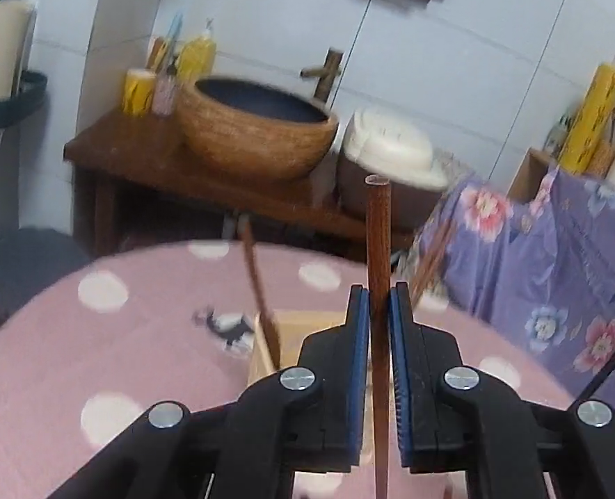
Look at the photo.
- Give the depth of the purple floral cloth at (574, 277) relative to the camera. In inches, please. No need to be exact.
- 37 inches
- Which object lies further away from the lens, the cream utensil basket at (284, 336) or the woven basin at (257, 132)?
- The woven basin
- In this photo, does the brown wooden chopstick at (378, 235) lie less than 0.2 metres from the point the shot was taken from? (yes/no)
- Yes
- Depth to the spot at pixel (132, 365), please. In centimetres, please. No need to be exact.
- 43 centimetres
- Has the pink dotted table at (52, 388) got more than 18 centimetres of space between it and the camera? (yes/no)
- Yes
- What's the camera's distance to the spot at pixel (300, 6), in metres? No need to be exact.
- 1.05 metres
